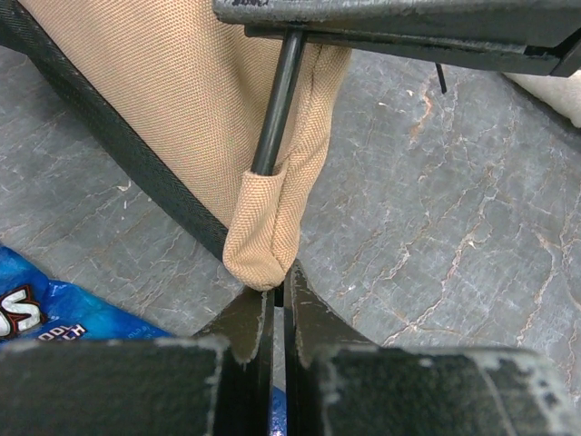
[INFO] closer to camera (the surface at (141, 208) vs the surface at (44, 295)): The surface at (44, 295)
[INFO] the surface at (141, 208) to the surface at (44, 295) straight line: 10 centimeters
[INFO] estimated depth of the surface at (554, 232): 37 centimeters
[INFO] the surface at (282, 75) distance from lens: 11 centimeters
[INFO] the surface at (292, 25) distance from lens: 10 centimeters
